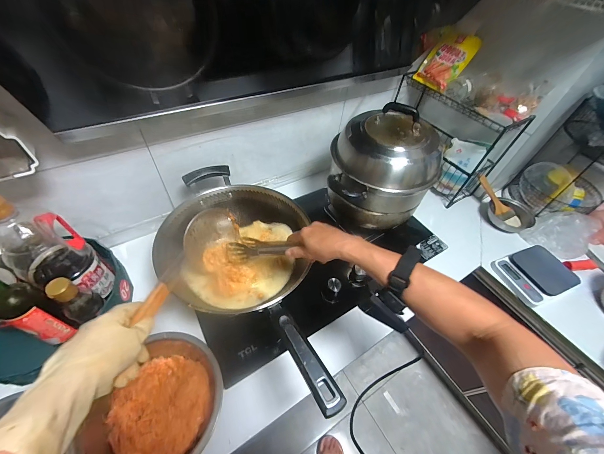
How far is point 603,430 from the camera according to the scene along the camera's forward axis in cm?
18.4

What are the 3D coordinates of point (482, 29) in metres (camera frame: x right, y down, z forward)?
(0.491, -0.536, 0.703)

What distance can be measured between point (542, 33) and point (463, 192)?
486 mm

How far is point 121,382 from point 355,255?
33.3 centimetres

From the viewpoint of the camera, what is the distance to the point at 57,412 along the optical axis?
0.742 ft

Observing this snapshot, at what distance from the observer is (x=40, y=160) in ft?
1.708

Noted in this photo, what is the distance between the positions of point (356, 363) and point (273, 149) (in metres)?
1.075

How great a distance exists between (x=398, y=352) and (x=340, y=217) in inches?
35.53

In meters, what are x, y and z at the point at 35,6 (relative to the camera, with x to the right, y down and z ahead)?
(-0.490, -0.405, 0.476)

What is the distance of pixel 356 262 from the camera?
38.2 centimetres

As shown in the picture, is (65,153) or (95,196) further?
(95,196)

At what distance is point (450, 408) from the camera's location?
3.754ft

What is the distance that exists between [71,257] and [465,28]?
1.134m

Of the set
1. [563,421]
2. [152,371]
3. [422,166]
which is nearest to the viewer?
[563,421]

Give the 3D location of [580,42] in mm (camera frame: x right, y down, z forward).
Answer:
(606, -401, 562)

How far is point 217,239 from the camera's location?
2.004ft

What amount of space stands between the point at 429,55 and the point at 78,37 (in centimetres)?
94.9

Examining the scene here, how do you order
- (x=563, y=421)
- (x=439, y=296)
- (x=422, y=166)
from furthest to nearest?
1. (x=422, y=166)
2. (x=439, y=296)
3. (x=563, y=421)

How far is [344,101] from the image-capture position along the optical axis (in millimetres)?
834

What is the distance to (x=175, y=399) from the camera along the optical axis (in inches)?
18.96

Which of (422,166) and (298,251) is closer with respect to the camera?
(298,251)

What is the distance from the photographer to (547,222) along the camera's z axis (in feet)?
2.568

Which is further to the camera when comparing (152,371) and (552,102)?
(552,102)
